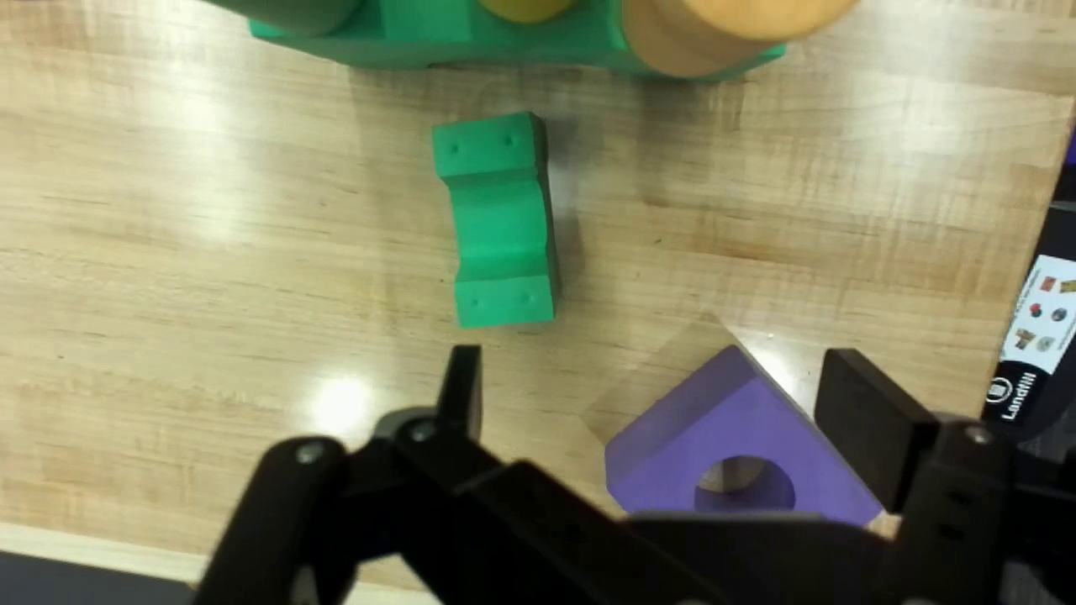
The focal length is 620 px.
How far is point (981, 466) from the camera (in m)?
0.106
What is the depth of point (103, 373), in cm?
29.7
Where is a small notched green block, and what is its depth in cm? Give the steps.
Position in the image: (491, 160)
Edge pixels: (486, 119), (507, 323)
Size in pixels = sqrt((507 - 486)**2 + (323 - 119)**2) = 205 px
Real size ~ 7.5 cm
Depth = focal length * real size / size in pixels = 620 * 7.5 / 205 = 22.7 cm
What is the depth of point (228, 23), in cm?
25.2
